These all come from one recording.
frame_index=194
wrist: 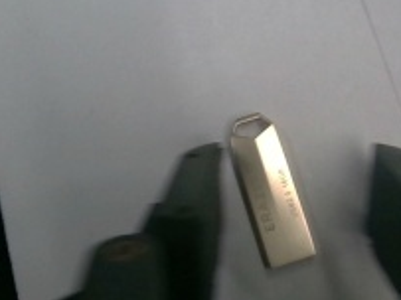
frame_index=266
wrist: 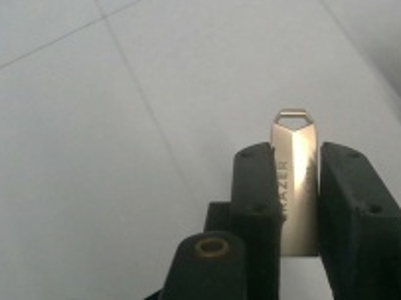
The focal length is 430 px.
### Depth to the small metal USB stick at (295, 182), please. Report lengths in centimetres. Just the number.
9.5

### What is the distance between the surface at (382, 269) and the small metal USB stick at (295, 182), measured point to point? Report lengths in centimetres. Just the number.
3.0

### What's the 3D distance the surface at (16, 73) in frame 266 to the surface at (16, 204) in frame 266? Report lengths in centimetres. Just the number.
6.3

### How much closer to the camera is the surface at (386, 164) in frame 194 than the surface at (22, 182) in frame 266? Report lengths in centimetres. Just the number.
11.3

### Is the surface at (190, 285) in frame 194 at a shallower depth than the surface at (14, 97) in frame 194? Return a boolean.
true

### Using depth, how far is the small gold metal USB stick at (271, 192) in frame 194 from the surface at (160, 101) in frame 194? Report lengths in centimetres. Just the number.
3.8

